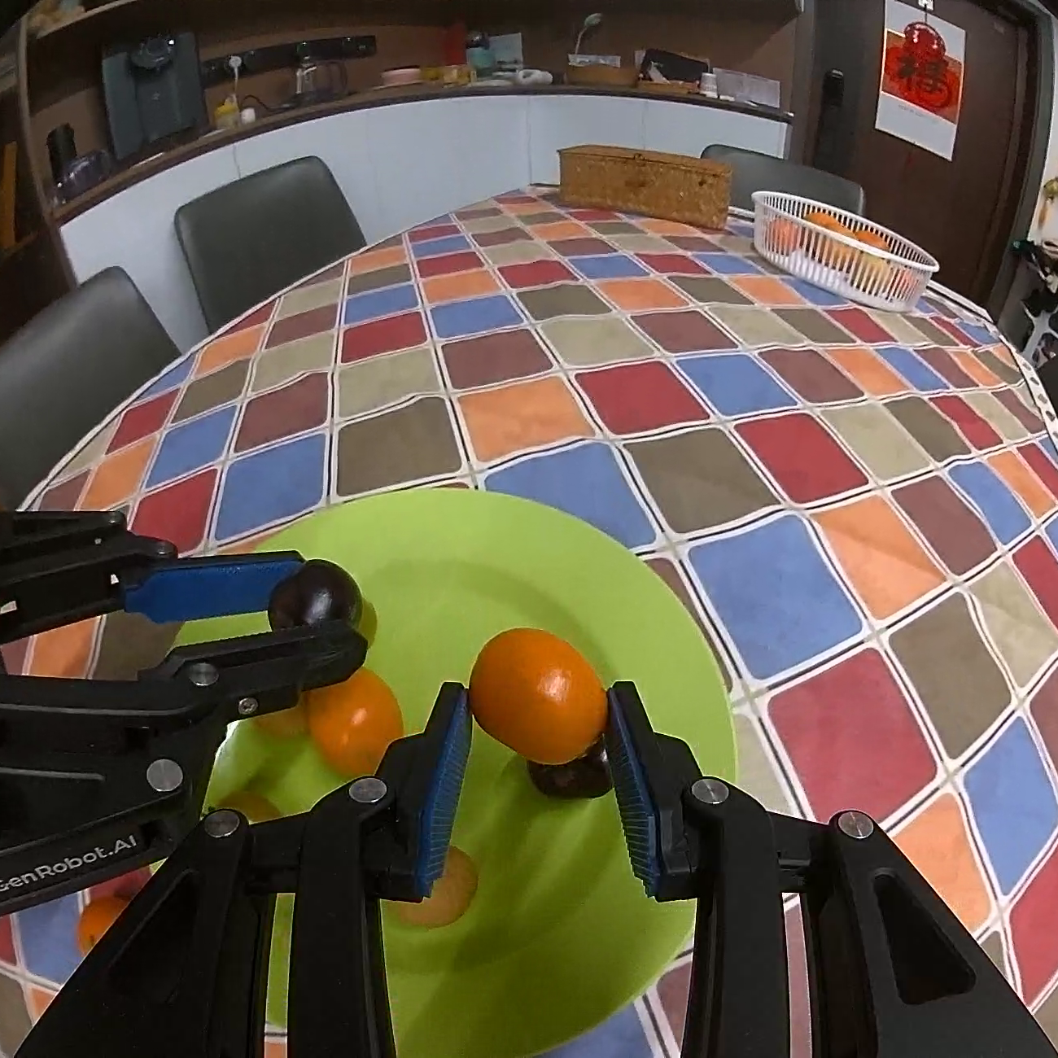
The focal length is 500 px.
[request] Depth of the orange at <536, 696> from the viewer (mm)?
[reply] In this image, the depth of the orange at <536, 696> is roughly 109 millimeters.
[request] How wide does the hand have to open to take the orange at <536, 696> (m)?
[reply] In reality, the orange at <536, 696> is 0.034 meters wide.
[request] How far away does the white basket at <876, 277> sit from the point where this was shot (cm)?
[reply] The white basket at <876, 277> sits 41.9 centimeters from the camera.
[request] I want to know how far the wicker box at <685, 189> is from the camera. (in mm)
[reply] Measured from the camera, the wicker box at <685, 189> is 543 millimeters away.
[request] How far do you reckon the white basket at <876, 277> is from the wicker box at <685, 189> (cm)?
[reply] Between the white basket at <876, 277> and the wicker box at <685, 189>, the distance is 29.6 centimeters.
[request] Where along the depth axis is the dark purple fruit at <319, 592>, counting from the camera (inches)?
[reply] From the lens, the dark purple fruit at <319, 592> is about 5.2 inches away.
